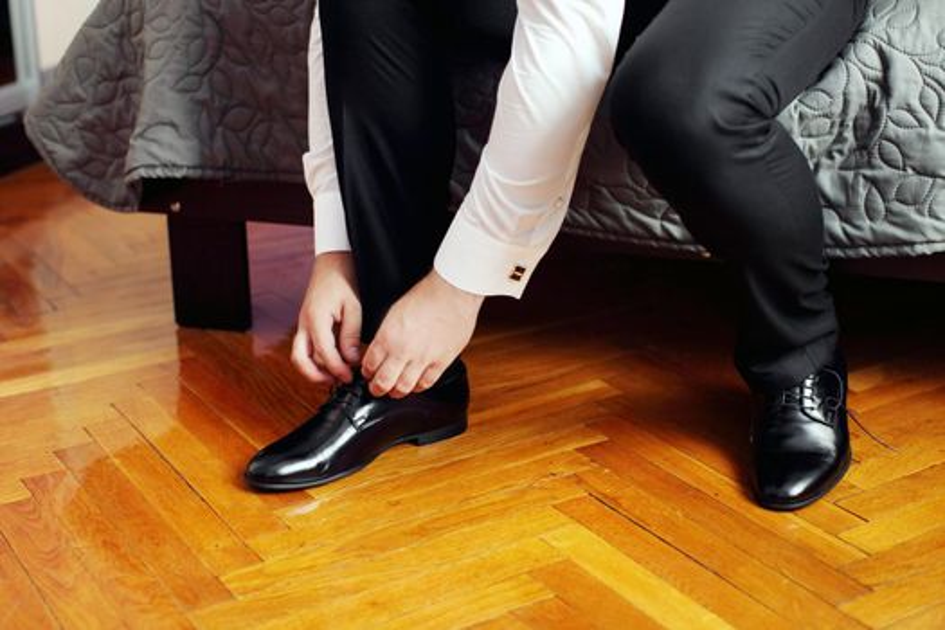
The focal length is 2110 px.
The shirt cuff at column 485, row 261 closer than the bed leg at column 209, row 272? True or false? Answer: true
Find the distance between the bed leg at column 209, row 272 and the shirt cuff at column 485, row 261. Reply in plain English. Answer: roughly 0.72 metres
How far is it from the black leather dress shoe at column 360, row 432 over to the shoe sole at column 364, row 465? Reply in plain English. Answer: ~0.04 metres
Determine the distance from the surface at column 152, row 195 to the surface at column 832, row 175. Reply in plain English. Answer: They're about 0.94 metres apart.
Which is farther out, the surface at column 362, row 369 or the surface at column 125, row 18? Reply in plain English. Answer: The surface at column 125, row 18 is farther.
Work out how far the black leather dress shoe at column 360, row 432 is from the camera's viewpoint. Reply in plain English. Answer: The black leather dress shoe at column 360, row 432 sits about 2.47 metres away.
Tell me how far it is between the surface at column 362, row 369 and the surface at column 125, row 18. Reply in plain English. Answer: roughly 0.68 metres
